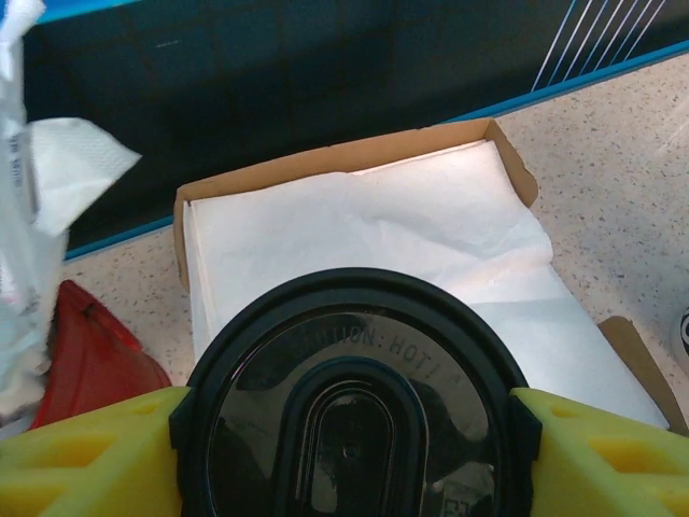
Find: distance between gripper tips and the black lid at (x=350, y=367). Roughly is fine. 1 cm
